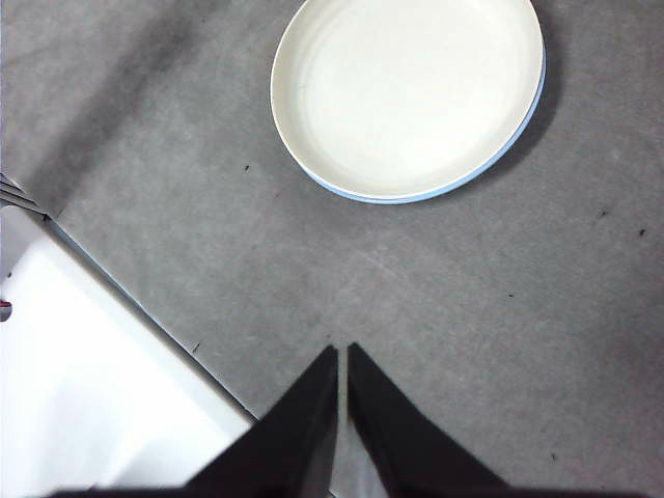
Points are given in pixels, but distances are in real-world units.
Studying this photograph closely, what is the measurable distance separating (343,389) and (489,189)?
17.5cm

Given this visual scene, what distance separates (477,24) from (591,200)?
16.1cm

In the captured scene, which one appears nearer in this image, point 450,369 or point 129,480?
point 450,369

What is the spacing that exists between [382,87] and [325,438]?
1.092ft

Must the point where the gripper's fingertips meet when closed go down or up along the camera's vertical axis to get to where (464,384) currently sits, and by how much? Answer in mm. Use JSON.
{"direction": "down", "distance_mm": 59}

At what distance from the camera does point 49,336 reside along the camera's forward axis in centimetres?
43.0

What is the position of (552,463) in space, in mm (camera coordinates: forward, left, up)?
(278, -125, -128)

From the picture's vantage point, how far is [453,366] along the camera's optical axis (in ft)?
1.02

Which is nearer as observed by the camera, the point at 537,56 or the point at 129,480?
the point at 537,56

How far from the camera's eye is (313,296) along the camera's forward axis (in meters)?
0.36

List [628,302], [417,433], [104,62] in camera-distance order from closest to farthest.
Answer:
[417,433] < [628,302] < [104,62]

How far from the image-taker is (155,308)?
403 mm

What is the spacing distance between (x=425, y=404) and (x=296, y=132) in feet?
0.75

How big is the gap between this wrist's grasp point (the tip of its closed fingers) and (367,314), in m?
0.22

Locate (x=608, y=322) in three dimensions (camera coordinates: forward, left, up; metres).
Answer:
(0.286, -0.163, -0.045)

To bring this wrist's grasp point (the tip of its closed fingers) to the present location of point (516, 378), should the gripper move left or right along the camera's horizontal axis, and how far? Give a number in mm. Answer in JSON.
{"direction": "right", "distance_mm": 110}

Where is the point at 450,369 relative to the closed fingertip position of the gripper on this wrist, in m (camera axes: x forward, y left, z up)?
(0.187, -0.072, -0.051)

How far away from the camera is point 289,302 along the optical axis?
36.3 centimetres

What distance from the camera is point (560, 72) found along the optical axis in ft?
1.11

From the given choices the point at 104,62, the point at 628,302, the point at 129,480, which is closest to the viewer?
the point at 628,302

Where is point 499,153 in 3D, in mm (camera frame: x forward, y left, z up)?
(310, -105, 62)

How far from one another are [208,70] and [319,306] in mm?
265

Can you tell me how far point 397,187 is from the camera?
0.34m

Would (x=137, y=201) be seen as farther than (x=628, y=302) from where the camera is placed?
Yes

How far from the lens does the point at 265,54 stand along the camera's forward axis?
438 millimetres

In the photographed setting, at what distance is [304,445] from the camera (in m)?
0.08

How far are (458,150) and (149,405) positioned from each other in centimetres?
31.0
